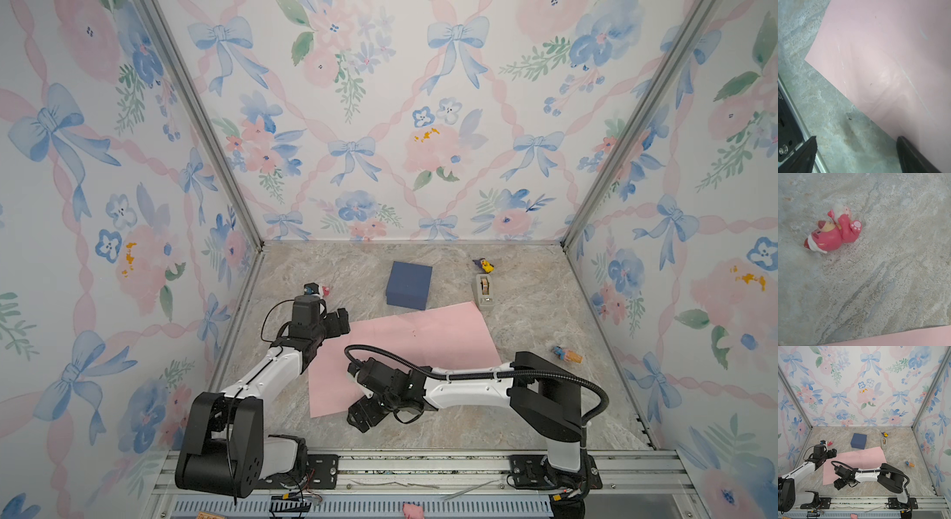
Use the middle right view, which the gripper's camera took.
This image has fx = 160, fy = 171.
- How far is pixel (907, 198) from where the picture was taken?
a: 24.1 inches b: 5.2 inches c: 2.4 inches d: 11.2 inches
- d
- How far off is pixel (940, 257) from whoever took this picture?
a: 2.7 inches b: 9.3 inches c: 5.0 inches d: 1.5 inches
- b
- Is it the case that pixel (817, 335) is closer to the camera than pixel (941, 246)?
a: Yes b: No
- a
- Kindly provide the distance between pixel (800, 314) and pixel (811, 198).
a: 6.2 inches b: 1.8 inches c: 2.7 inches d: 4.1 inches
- a
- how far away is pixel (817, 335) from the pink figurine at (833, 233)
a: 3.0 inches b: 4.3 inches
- b
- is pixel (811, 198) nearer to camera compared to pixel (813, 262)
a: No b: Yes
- a
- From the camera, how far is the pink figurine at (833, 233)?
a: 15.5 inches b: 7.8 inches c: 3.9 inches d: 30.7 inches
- b
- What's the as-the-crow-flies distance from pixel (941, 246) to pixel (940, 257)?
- 0.8 inches
